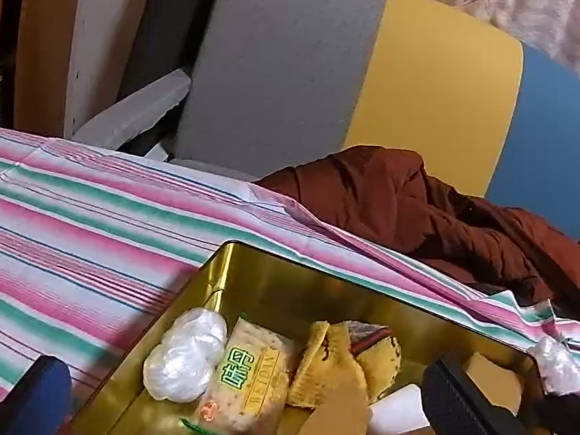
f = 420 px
Input: to bring the rust-red garment at pixel (440, 229) to the gold tin at pixel (241, 259), closer to camera or farther from camera?
Output: closer
Input: The white plastic ball is where the rust-red garment at pixel (440, 229) needs to go. Does it have to move closer to the camera or farther from the camera?
Output: closer
Input: The gold tin at pixel (241, 259) is the goal: which vertical direction on screen gets the cracker packet there?
Output: up
Input: Compared with the cracker packet, is the rust-red garment at pixel (440, 229) on the right or the left in the picture?
Output: right
Input: left or right: which way should the white plastic ball move to be centred horizontally in the shot?
Output: right
Input: When the rust-red garment at pixel (440, 229) is moved to the gold tin at pixel (241, 259), does it go right or left in the photo?
Output: left
Input: Relative to the camera, is the rust-red garment at pixel (440, 229) closer or farther than the cracker packet?
Output: farther
